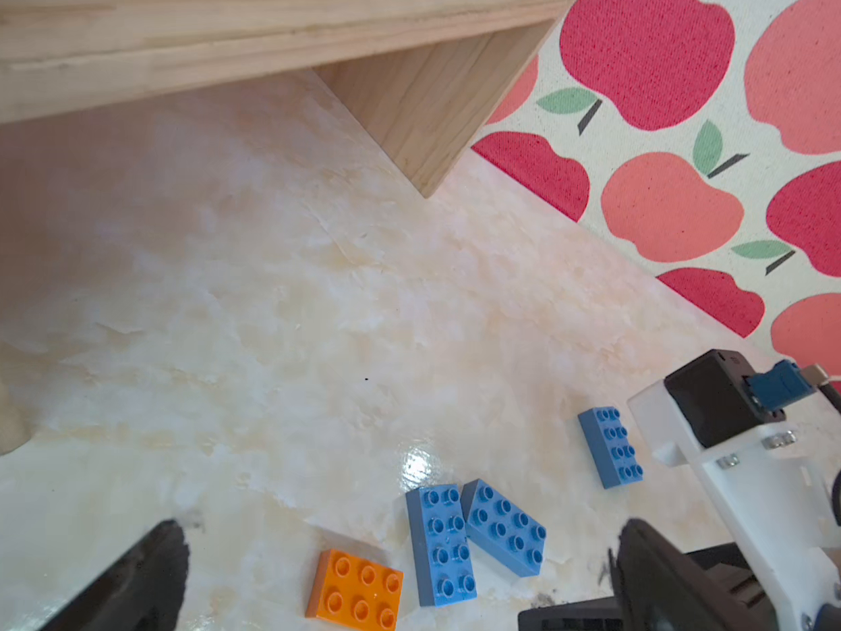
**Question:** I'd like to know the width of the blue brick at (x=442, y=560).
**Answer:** The blue brick at (x=442, y=560): about 0.035 metres.

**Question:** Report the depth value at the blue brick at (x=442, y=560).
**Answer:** Around 0.286 metres.

